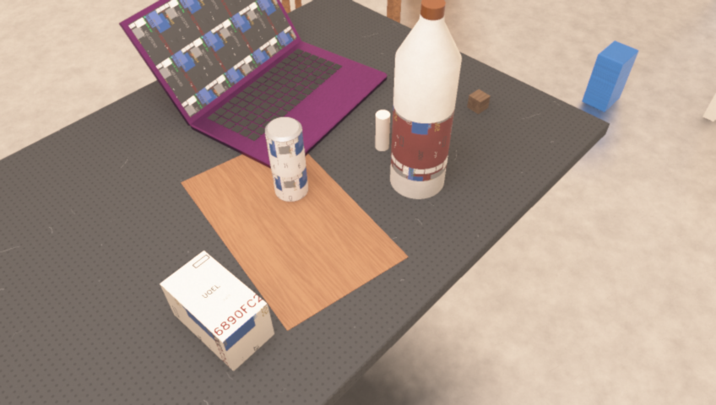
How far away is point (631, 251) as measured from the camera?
5.399ft

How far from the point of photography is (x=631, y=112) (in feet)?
6.75

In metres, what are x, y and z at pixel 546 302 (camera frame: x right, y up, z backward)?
(0.501, -0.265, -1.534)

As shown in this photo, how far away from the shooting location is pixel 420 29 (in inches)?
28.71

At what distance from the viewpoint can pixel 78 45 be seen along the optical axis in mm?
2383

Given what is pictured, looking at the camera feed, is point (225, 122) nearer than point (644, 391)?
Yes

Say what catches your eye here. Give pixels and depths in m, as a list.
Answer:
- can (287,159): 0.839 m
- laptop (246,71): 1.104 m
- box (219,309): 0.697 m
- cylinder (382,130): 0.954 m

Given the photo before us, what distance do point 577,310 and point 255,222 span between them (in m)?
1.00

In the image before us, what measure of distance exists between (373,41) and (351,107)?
0.24 m

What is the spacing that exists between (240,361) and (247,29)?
0.66 m

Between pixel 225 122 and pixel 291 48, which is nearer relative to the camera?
pixel 225 122

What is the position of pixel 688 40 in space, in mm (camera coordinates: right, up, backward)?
(1349, 660, -2360)

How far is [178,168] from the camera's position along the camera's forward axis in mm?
967

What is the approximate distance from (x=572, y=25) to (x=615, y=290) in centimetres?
134.5

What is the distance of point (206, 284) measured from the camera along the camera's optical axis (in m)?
0.72

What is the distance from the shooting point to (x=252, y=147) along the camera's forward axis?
3.218 ft

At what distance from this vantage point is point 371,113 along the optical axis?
3.472 feet

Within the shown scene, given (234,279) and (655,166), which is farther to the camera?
(655,166)
